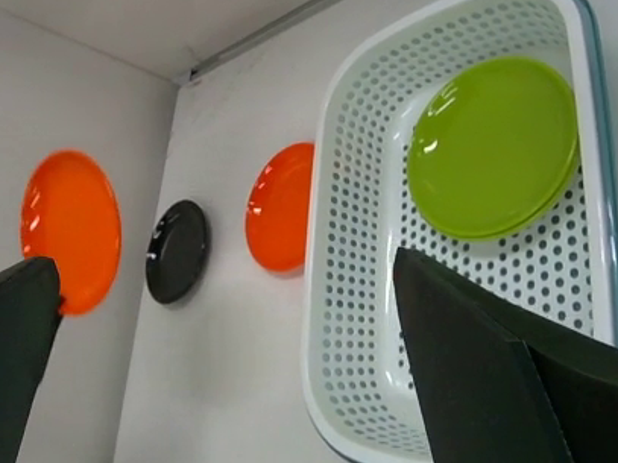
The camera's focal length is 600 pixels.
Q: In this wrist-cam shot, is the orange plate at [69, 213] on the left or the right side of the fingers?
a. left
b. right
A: a
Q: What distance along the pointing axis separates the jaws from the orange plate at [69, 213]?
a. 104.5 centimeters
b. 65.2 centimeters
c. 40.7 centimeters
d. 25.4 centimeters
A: d
